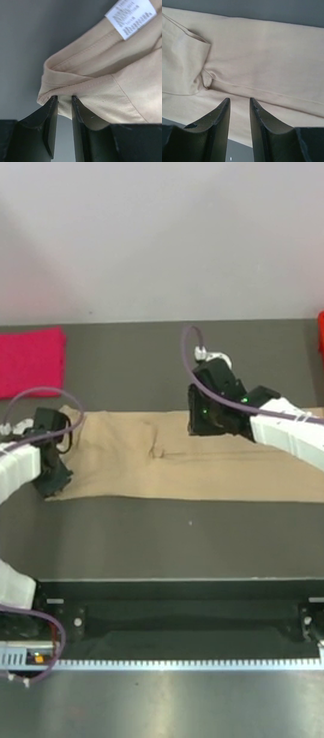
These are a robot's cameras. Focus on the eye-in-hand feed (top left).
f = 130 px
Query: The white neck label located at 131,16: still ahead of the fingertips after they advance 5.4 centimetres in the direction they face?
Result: No
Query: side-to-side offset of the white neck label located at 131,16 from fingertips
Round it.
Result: It's 6 centimetres right.
